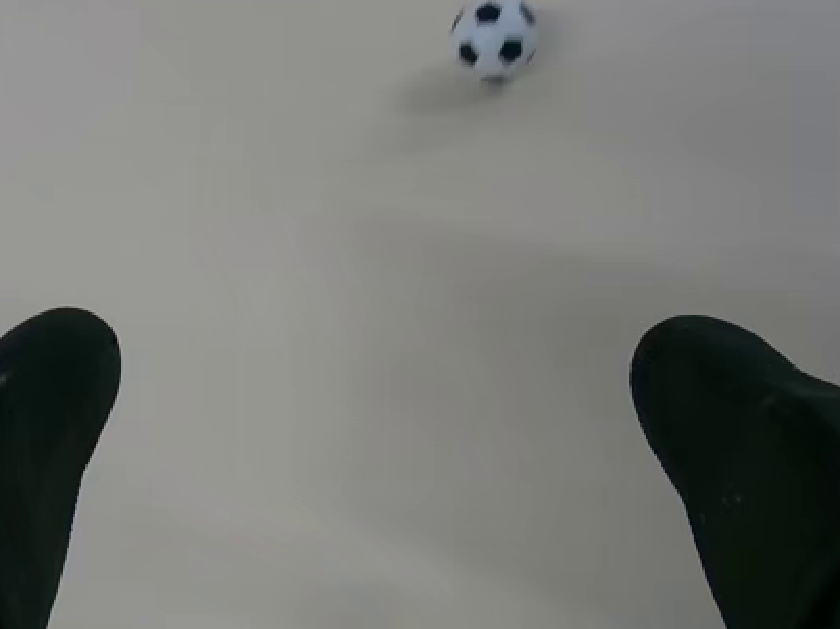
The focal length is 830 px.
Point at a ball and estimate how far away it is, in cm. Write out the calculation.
Location: (497, 38)
Edge pixels: (457, 56), (535, 17)
Apparent span = √((535 - 457)² + (56 - 17)²) = 87 px
True span ≈ 2.5 cm
Distance = focal length · true span / apparent span = 830 · 2.5 / 87 = 23.9 cm
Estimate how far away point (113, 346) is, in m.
0.105
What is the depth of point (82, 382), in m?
0.094
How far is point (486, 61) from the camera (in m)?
0.232
